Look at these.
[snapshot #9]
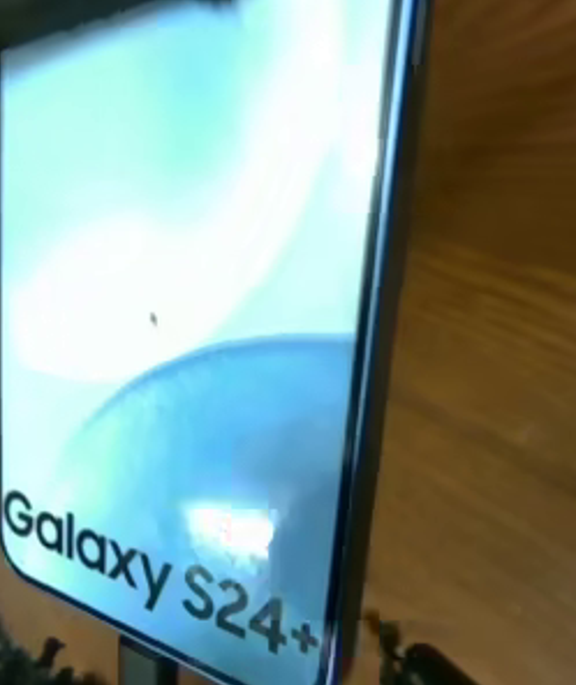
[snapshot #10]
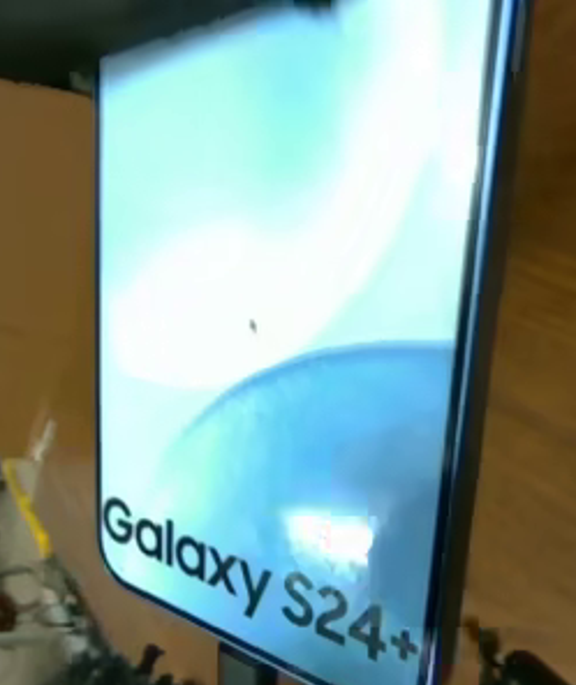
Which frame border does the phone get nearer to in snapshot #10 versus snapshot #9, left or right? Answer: Right.
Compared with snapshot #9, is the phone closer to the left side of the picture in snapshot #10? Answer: No.
